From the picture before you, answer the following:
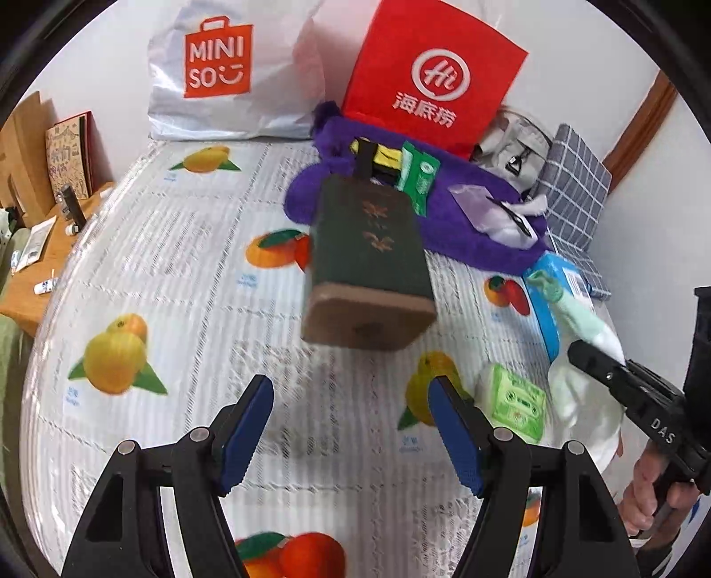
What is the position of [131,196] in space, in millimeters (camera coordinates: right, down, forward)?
(-240, -123, 207)

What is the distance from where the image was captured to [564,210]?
38.4cm

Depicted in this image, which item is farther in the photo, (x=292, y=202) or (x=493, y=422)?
(x=292, y=202)

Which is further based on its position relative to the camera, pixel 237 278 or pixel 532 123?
pixel 532 123

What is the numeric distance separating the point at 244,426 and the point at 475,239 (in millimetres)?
276

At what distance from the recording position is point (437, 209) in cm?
32.5

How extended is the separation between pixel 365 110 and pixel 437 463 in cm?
43.8

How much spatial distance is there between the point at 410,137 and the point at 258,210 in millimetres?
275

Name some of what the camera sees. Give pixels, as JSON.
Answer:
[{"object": "glove", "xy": [591, 338]}]

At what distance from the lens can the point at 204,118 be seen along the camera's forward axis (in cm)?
24.3

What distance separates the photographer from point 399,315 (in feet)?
0.54

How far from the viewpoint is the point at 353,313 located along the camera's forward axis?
159mm

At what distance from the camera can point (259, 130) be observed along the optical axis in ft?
0.91

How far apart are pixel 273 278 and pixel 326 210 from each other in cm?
7.1

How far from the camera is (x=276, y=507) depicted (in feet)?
0.43

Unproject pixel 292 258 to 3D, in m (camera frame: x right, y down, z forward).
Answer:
(-0.050, -0.043, 0.227)

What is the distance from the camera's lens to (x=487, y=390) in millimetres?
196

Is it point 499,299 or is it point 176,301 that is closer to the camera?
point 176,301
